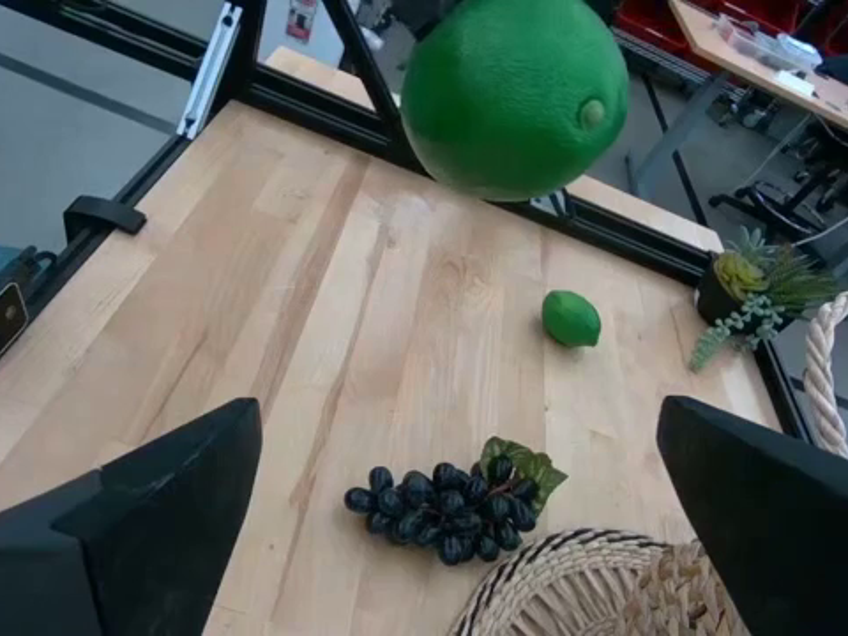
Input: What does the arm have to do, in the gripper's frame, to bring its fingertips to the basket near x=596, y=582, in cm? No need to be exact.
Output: right 13 centimetres; down 27 centimetres; forward 23 centimetres
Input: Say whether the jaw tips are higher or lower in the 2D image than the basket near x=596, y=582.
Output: higher
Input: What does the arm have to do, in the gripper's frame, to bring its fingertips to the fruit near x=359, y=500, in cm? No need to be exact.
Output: left 4 centimetres; down 19 centimetres; forward 22 centimetres
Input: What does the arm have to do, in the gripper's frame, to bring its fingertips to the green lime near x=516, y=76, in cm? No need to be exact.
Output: right 2 centimetres; up 6 centimetres; forward 7 centimetres
